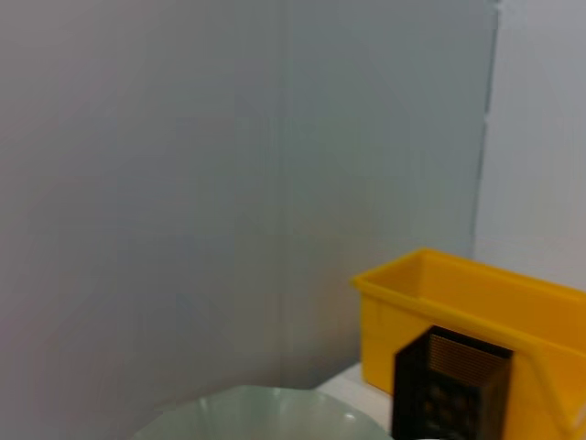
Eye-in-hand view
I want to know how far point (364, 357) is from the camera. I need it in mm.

583 mm

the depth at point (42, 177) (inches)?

14.8 in

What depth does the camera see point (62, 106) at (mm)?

376 mm

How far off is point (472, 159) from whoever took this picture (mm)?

812 mm

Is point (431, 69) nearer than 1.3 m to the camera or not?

yes

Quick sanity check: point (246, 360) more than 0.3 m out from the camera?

yes

